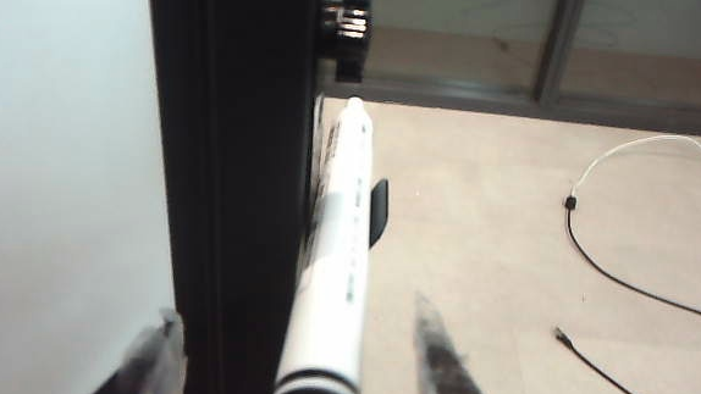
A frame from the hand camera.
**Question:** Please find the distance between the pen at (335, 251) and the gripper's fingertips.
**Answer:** Something like 28 millimetres.

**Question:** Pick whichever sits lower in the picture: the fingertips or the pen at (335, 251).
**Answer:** In the picture, the fingertips appear lower than the pen at (335, 251).

